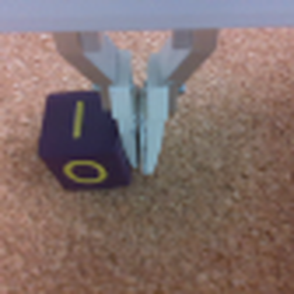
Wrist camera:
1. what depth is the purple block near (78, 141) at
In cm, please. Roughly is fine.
about 15 cm
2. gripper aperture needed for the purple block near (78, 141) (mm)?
about 34 mm
